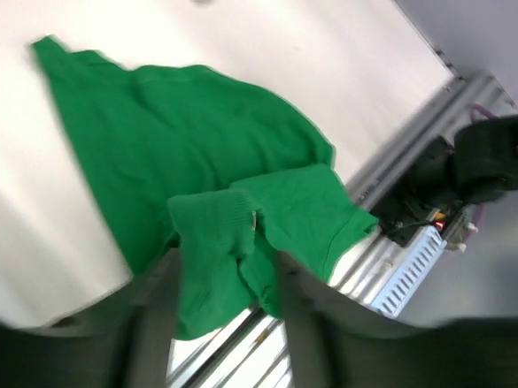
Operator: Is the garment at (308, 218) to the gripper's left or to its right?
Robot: right
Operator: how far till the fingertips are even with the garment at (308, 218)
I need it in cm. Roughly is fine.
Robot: 16 centimetres
